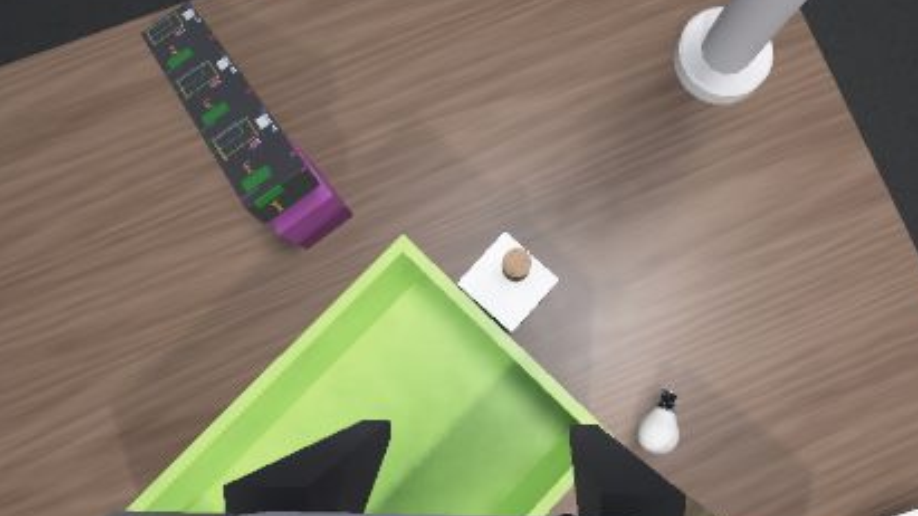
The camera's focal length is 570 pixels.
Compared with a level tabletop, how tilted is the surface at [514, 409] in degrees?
0 deg
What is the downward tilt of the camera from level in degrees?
79 deg
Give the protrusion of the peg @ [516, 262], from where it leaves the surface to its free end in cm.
3.2 cm
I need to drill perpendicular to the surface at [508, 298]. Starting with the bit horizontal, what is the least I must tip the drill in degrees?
90 deg
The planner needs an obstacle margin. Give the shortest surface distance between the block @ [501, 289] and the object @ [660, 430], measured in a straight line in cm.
13.1 cm
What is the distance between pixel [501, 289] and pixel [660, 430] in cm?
18.0 cm
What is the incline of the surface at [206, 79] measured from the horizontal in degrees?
21 deg
